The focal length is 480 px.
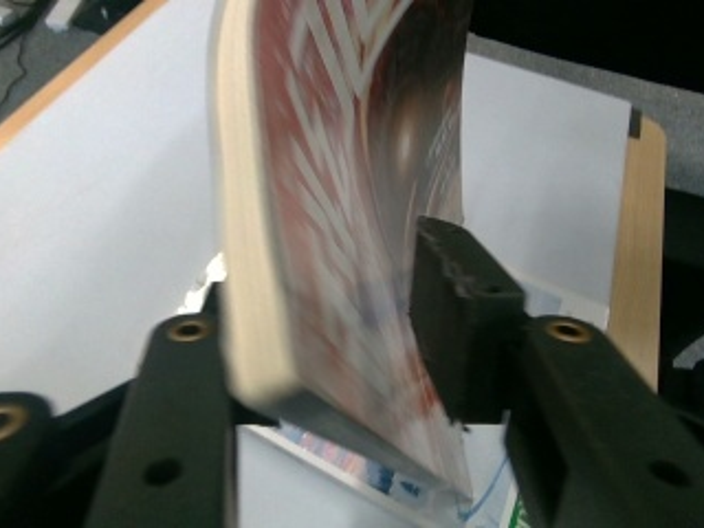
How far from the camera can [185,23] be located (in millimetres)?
501

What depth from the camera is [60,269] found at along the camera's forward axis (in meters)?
0.334

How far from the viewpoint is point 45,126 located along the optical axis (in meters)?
0.407

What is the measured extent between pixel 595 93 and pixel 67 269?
0.518 metres

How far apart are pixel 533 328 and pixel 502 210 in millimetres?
349

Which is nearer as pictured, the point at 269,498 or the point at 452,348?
the point at 452,348

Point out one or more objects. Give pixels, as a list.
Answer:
- thick magazine (339, 221)

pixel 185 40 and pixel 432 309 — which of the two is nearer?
pixel 432 309

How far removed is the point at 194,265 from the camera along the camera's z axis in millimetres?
348

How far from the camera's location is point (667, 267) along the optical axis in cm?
44.9

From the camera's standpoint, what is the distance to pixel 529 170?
435 mm

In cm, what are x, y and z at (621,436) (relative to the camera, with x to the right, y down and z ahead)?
(3.1, 2.0, 5.7)

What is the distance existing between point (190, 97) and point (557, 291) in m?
0.359

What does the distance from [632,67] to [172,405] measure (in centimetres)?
148.7

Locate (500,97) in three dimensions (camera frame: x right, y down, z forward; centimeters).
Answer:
(14.7, -16.6, 48.5)

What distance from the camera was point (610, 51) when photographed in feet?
3.935

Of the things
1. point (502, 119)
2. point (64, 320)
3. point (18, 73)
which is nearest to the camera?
point (64, 320)

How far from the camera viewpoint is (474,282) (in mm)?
83
